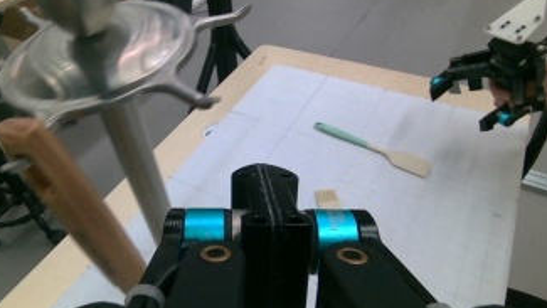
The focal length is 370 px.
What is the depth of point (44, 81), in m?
0.139
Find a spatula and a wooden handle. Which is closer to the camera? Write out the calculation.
Spatula: at (404, 160), depth ~ 60.7 cm
Wooden handle: at (56, 177), depth ~ 12.8 cm
Comparison: 12.8 < 60.7
Closer to the camera: wooden handle
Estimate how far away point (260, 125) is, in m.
0.705
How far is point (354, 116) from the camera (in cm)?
69.2
